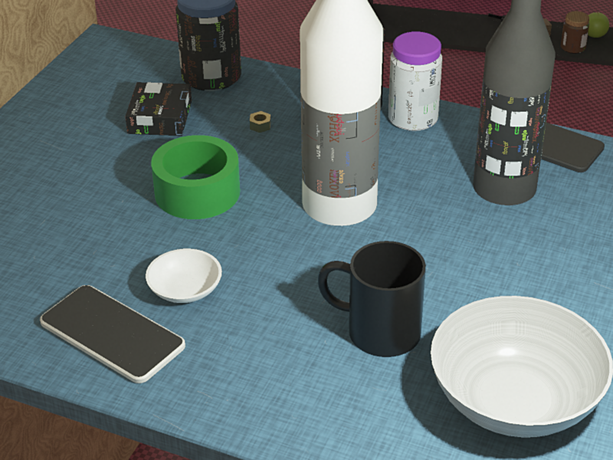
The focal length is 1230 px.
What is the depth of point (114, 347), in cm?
125.9
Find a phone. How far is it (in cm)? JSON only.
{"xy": [113, 333], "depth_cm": 127.5}
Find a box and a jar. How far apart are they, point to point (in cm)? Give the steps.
Box: pixel (158, 109), depth ~ 155.9 cm
Jar: pixel (414, 81), depth ~ 151.1 cm
Offset in the image plane ~ 32.1 cm
Depth offset = 155.9 - 151.1 = 4.8 cm
Total distance = sqrt(offset in the image plane**2 + depth offset**2) = sqrt(32.1**2 + 4.8**2) = 32.5 cm
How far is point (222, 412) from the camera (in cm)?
120.0
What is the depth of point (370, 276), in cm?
127.8
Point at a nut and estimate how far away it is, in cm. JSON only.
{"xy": [260, 122], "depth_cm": 156.0}
